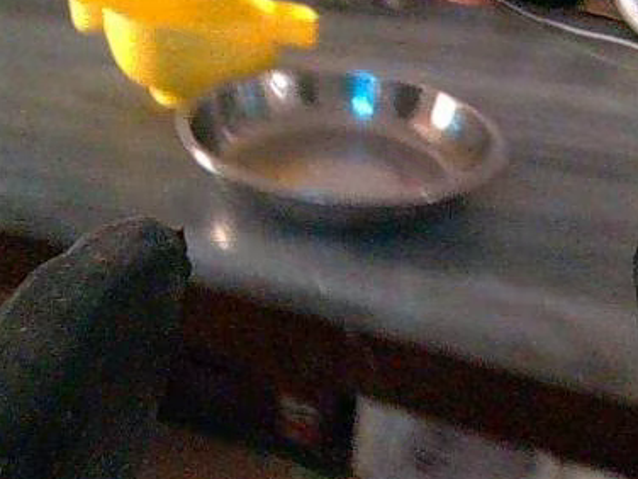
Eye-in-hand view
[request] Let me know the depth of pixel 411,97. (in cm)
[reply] 38.0 centimeters.
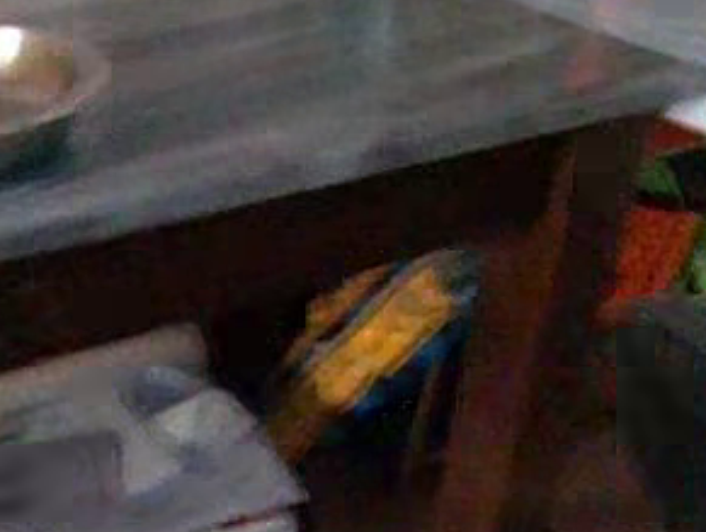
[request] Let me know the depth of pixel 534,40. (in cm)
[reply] 59.7 centimeters.
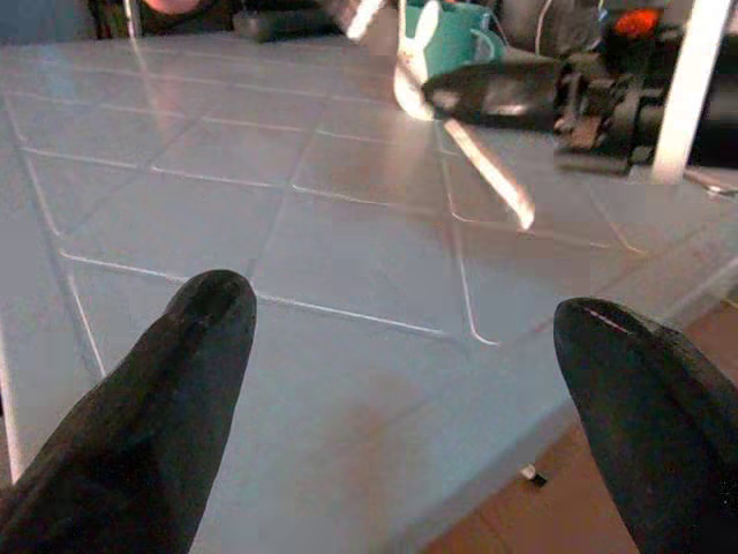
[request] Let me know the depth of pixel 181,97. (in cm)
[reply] 44.3 centimeters.
